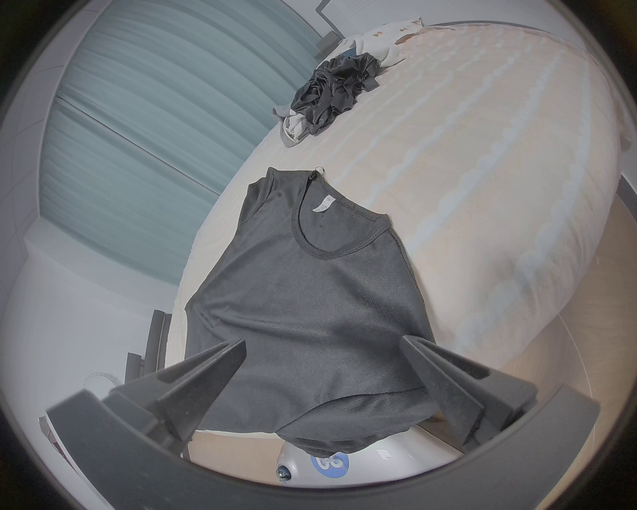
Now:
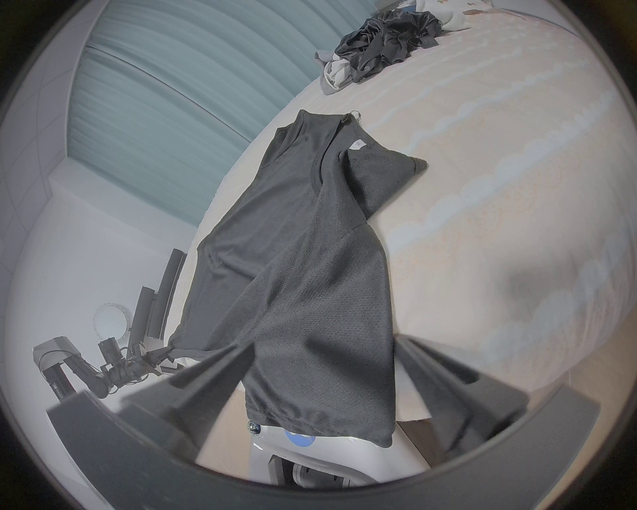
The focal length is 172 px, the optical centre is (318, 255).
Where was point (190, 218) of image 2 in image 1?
[167, 276]
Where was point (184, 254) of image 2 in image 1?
[167, 314]
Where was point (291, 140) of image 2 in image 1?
[264, 196]
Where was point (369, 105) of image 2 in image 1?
[330, 159]
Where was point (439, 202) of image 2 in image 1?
[401, 242]
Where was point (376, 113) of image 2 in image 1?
[337, 167]
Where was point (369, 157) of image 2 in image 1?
[341, 212]
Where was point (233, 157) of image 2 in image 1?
[203, 211]
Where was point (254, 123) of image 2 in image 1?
[220, 176]
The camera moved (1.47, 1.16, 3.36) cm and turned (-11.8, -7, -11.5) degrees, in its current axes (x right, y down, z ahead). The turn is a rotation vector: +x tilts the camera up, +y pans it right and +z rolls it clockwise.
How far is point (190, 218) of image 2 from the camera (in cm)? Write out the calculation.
Match in image 1: (167, 276)
Lens distortion: too large to triangulate
Estimated depth ≈ 217.9 cm
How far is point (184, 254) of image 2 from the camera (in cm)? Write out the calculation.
Match in image 1: (167, 314)
Lens distortion: too large to triangulate
Estimated depth ≈ 205.6 cm
